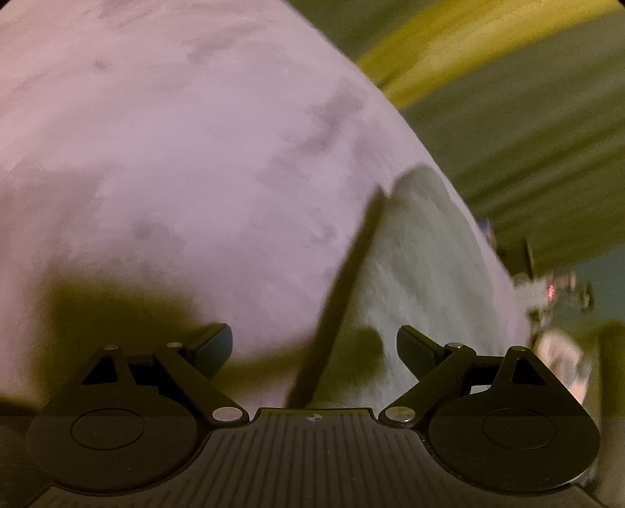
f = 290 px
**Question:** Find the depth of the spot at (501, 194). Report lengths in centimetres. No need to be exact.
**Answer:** About 125cm from the camera.

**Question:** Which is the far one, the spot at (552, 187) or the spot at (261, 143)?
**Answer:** Probably the spot at (552, 187).

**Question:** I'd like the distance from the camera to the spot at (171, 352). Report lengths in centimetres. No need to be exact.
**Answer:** Somewhere near 9cm.

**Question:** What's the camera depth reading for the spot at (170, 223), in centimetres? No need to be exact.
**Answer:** That's 15cm.

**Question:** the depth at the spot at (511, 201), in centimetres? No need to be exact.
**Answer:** The depth is 125cm.

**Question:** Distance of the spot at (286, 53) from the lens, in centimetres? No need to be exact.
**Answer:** Its depth is about 29cm.

